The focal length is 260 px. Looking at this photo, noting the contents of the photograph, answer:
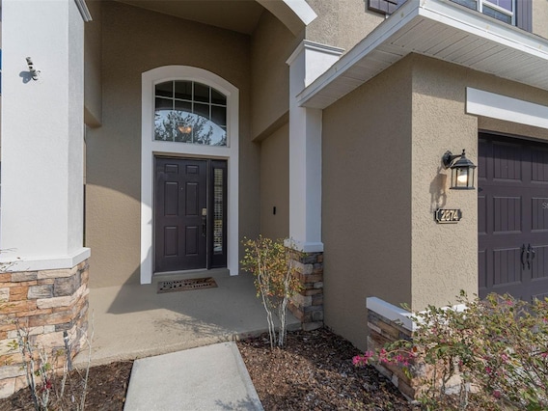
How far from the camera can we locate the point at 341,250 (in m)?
3.08

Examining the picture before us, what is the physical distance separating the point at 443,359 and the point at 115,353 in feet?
9.38

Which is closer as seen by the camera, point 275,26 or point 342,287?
point 342,287

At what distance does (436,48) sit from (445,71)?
10.0 inches

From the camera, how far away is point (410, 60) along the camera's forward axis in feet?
7.39

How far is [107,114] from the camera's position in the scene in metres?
4.46

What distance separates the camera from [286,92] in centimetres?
385

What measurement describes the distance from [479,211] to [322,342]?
2.30 meters

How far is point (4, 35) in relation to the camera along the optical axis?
225cm

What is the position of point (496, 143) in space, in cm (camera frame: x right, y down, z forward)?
(261, -73, 310)

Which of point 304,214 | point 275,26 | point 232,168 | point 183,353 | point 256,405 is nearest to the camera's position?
point 256,405

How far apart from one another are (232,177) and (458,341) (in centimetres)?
434

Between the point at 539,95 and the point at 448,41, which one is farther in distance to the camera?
the point at 539,95

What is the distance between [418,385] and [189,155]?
472 cm

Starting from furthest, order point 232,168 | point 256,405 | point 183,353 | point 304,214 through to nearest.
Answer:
point 232,168 → point 304,214 → point 183,353 → point 256,405

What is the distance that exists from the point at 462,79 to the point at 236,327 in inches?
137

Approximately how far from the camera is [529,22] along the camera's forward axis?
4.20 meters

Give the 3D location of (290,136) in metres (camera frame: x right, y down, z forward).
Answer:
(0.24, -0.99, 3.73)

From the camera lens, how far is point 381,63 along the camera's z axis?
2419 millimetres

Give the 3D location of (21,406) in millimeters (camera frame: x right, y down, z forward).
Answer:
(-1996, 1589, 1998)

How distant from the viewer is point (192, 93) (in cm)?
515

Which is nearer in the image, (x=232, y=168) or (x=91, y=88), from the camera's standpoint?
(x=91, y=88)

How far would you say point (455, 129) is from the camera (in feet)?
7.90
